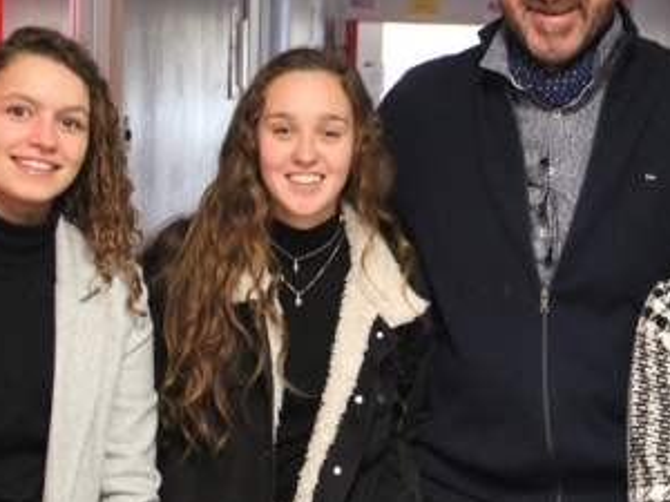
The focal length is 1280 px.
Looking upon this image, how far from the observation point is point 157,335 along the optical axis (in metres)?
1.92

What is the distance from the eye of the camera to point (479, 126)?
80.2 inches

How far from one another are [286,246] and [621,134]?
1.78 feet

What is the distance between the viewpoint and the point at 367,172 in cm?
200

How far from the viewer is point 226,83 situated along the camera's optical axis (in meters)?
7.66

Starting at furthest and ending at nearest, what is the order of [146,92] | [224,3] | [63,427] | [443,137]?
[224,3]
[146,92]
[443,137]
[63,427]

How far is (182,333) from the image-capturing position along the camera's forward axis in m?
1.88

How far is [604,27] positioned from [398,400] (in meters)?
0.68

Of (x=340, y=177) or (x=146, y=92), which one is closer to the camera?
(x=340, y=177)

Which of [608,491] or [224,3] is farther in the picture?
[224,3]

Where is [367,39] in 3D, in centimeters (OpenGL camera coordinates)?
(40, 264, -1585)

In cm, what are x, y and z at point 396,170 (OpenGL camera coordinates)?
(10, 13, -213)

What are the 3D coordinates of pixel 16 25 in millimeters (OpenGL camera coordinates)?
(-634, 450, -2568)

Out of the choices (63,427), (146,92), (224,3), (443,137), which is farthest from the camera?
(224,3)

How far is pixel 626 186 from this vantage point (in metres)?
1.93

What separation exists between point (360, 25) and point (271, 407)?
1392 cm

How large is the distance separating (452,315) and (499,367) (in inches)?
4.4

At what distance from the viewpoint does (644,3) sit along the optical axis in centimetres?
811

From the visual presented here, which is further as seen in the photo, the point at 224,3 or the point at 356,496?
the point at 224,3

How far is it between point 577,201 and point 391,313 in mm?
330

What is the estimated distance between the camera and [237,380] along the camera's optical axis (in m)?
1.85

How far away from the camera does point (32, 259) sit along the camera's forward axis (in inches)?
71.3

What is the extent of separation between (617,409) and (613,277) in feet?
0.65
